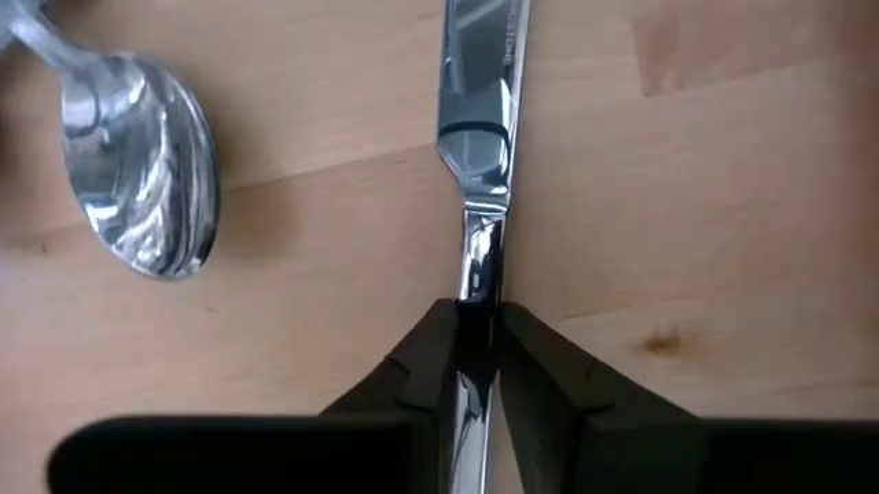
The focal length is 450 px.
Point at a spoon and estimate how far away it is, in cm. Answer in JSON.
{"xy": [139, 143], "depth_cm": 8.6}
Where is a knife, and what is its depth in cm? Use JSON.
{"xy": [486, 22], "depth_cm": 8.9}
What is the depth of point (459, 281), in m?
0.097
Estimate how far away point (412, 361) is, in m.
0.073
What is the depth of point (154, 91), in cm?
8.5
